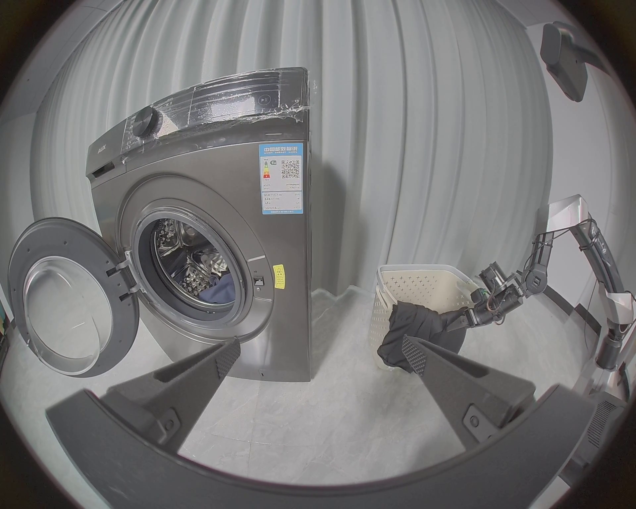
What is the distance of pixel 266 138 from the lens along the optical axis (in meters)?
0.219

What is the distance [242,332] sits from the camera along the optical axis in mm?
405

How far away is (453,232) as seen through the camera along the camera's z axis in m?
0.912

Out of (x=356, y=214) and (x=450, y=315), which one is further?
(x=356, y=214)

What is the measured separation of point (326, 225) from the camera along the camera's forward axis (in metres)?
0.867

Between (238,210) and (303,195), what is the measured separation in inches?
4.43

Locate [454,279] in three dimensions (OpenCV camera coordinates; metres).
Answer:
(0.578, 0.108, 0.603)

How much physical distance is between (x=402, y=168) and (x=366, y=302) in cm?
75.4

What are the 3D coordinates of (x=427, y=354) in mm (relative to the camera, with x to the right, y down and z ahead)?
(56, 51, 71)

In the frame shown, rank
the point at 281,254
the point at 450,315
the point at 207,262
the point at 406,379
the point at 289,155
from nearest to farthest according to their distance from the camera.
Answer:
the point at 289,155 < the point at 281,254 < the point at 450,315 < the point at 406,379 < the point at 207,262

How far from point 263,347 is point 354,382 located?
0.381 metres

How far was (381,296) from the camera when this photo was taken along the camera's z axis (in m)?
0.555

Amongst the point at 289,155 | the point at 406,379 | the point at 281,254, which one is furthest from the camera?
the point at 406,379

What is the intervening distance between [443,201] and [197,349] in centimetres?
129.3

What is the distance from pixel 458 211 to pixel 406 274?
0.647 metres

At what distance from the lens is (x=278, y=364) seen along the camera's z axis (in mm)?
467

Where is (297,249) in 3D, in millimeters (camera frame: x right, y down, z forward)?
(-34, -8, 301)

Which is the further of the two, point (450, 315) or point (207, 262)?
point (207, 262)

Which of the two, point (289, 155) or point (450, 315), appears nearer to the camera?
point (289, 155)

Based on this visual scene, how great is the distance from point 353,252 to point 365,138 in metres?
0.592

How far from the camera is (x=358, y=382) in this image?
0.537 m

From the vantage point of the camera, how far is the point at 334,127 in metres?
0.653

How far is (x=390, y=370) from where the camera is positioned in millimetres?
570
